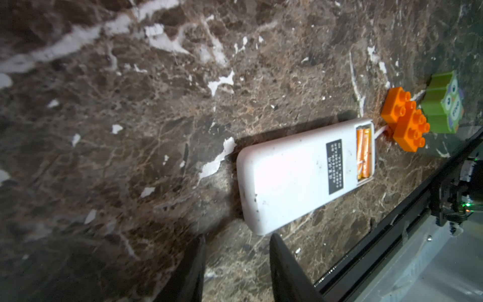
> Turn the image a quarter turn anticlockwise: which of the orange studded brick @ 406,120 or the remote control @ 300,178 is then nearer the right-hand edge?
the remote control
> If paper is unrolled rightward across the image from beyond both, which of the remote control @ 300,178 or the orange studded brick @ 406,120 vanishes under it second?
the orange studded brick
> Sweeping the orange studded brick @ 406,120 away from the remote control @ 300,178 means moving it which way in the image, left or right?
right
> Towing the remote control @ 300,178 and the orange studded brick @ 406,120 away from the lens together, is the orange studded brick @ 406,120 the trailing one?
no
